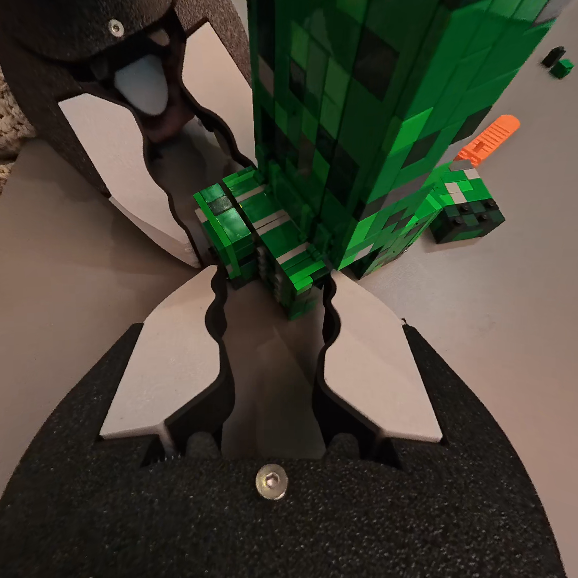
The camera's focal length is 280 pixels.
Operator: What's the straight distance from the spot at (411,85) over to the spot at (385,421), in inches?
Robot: Roughly 2.7in in a straight line.
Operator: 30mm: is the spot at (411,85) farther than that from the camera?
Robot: yes
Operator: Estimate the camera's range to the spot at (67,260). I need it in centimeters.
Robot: 16.1cm, roughly.
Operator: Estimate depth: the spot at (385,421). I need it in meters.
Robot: 0.064m from the camera.
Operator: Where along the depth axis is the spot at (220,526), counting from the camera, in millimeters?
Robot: The camera is 43mm from the spot at (220,526).
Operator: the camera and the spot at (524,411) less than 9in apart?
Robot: yes
